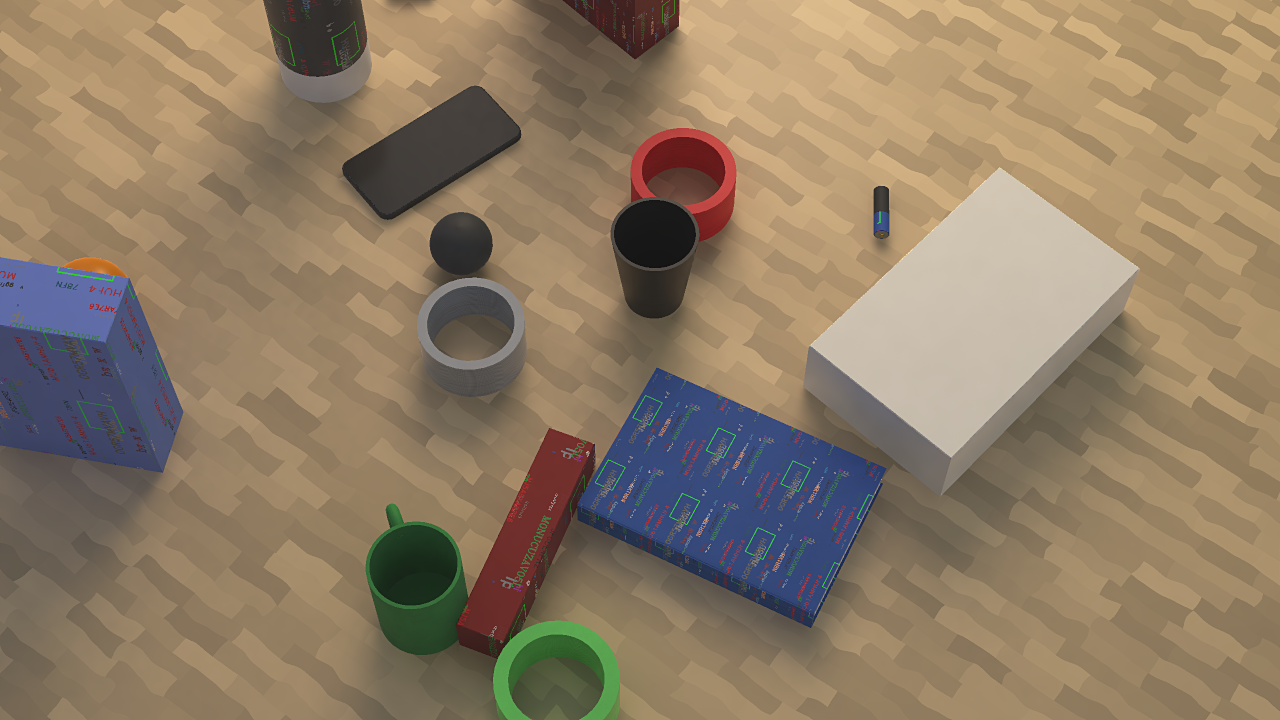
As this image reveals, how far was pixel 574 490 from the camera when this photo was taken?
168.1cm

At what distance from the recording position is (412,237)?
185.4 centimetres

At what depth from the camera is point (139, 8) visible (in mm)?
1989

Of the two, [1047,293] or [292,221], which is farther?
[292,221]

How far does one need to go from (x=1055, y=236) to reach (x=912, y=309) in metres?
0.15

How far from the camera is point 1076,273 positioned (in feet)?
5.74

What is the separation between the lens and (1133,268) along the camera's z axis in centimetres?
175.3

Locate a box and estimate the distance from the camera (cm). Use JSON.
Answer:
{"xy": [526, 543], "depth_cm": 165.2}

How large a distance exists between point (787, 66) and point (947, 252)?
29.9 centimetres

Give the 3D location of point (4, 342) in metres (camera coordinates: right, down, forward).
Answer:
(-0.495, -0.014, 1.573)

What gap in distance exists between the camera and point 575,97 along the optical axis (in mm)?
1935

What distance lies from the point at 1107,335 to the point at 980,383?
17.5 cm

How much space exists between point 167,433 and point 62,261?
0.23 m

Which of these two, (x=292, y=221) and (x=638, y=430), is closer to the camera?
(x=638, y=430)

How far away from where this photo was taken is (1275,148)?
1.91 metres

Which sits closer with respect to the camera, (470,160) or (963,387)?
(963,387)

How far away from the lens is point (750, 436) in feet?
5.63

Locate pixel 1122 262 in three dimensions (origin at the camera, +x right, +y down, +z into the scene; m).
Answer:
(0.419, -0.085, 1.757)
